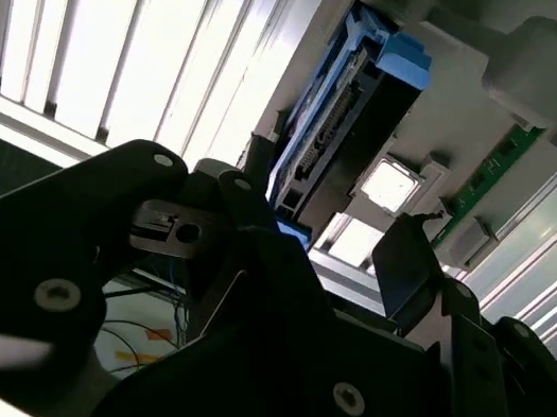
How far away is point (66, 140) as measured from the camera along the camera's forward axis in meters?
0.33

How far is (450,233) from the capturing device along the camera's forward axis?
327 millimetres

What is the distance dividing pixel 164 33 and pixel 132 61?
1.24 inches

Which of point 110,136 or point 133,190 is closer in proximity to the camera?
point 133,190

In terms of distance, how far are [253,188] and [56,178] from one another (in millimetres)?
47

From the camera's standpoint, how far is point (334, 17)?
0.25m

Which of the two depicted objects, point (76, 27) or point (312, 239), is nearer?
point (312, 239)

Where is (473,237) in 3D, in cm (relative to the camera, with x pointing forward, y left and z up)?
(31.3, -15.0, -2.2)

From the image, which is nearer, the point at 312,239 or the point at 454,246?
the point at 312,239

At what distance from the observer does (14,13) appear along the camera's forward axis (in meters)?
0.29

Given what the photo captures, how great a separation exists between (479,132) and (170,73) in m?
0.22

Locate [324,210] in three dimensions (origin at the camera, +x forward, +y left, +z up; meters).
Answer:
(0.161, -0.018, -0.001)

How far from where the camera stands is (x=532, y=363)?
0.10 m

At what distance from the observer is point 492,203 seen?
312mm

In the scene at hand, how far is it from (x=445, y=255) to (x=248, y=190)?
27.2cm

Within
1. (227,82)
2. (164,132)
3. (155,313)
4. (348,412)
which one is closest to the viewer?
(348,412)

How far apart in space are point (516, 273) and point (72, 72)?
0.39 m

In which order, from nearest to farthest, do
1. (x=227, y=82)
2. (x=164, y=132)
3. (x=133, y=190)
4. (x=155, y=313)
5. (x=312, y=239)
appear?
(x=133, y=190)
(x=312, y=239)
(x=227, y=82)
(x=164, y=132)
(x=155, y=313)

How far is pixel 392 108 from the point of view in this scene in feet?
0.45

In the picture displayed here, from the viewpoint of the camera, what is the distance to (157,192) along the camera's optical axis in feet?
0.32

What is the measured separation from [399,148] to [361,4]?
10.6 cm

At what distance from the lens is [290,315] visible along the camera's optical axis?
0.237 feet

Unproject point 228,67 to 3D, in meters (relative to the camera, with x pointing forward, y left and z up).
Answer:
(0.290, 0.034, 0.096)
